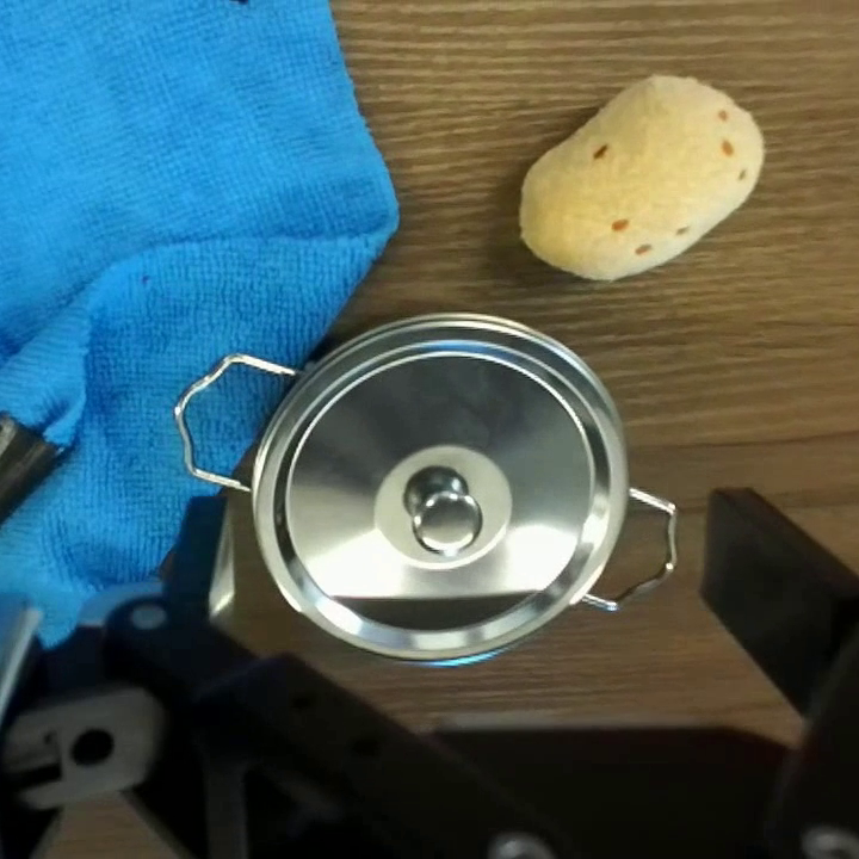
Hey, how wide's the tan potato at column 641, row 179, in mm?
Roughly 39 mm.
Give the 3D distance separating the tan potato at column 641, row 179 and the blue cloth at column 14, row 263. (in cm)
Roughly 15.9 cm.
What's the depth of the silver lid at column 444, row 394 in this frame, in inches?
The camera is 8.9 in from the silver lid at column 444, row 394.
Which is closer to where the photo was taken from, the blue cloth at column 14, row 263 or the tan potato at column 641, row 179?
The tan potato is closer to the camera.
